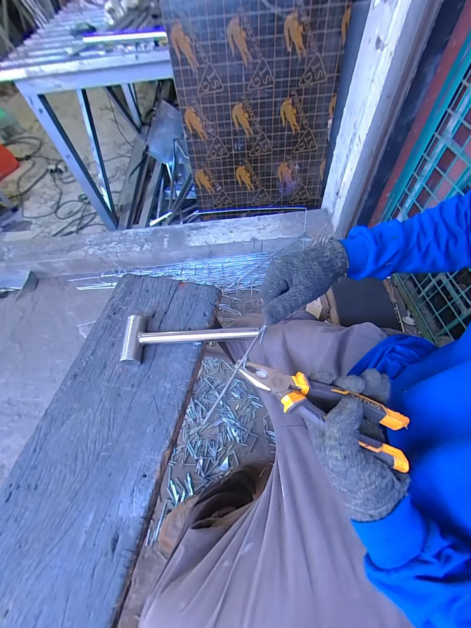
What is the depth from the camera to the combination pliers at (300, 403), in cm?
29.3
